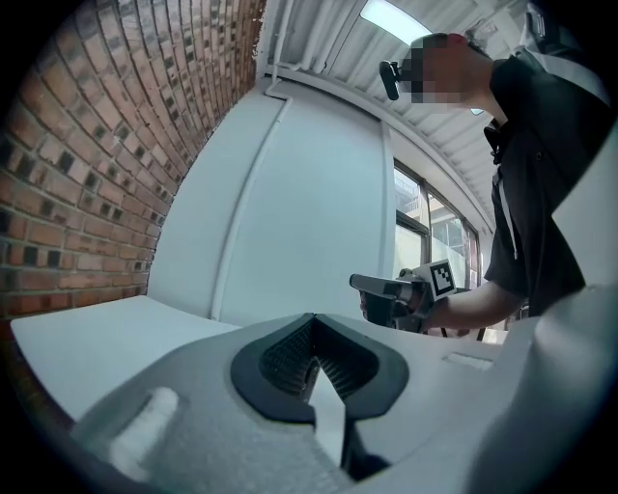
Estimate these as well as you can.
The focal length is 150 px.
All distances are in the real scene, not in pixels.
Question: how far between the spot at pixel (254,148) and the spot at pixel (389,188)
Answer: 99.8 cm

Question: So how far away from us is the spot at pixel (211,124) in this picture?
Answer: 64.9 cm

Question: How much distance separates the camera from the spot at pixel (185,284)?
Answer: 56.4 cm

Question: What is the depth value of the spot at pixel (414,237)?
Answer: 150.2 cm

